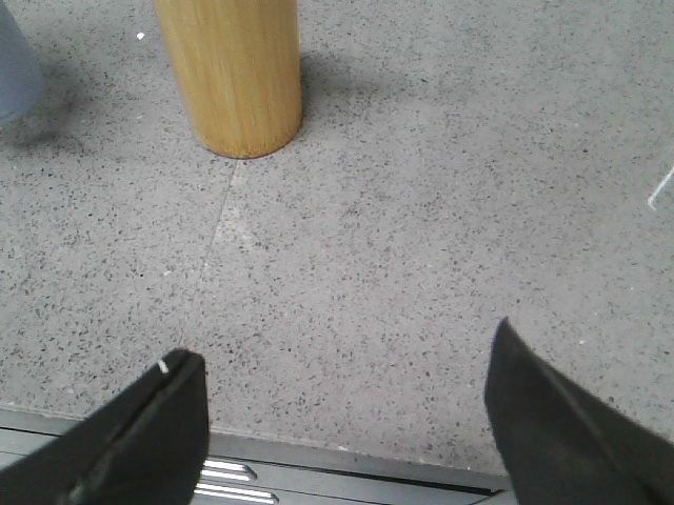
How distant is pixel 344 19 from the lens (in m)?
0.442

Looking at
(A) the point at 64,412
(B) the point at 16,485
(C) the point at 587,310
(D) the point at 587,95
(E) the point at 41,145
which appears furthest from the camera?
(D) the point at 587,95

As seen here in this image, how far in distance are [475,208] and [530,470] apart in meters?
0.256

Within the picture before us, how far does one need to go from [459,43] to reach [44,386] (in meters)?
0.378

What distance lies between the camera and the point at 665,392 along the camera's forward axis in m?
0.272

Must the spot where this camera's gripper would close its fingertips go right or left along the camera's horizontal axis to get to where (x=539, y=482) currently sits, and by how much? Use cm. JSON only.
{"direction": "right", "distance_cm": 3.2}

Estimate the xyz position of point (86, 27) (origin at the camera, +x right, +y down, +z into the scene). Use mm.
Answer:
(-206, -177, 436)

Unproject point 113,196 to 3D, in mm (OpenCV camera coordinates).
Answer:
(-145, -29, 342)

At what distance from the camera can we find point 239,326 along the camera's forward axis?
29.3cm

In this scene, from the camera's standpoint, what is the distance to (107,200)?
0.340 m

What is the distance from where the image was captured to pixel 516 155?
0.360 meters

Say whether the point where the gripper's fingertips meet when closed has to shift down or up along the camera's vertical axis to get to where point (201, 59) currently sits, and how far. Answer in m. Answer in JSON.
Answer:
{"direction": "up", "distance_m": 0.133}

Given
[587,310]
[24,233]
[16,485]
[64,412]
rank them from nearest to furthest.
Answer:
[16,485]
[64,412]
[587,310]
[24,233]

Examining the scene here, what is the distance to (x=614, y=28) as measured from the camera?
43.3cm

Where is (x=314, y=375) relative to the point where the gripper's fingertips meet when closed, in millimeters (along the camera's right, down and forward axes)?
(-13, 40, 161)

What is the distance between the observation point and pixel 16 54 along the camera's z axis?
320mm

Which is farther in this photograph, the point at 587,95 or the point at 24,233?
the point at 587,95

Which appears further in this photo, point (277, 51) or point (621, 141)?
point (621, 141)

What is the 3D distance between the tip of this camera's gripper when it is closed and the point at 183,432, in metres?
0.036

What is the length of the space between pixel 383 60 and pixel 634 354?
0.272 meters

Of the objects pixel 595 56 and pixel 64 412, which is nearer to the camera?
pixel 64 412

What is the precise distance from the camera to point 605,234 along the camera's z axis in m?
0.325

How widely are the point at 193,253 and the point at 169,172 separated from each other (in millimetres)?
69

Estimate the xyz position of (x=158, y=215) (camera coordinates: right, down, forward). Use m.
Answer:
(-0.112, -0.016, 0.334)

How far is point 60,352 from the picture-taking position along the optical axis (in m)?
0.285

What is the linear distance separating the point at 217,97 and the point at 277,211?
0.258ft

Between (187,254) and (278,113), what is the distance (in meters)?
0.108
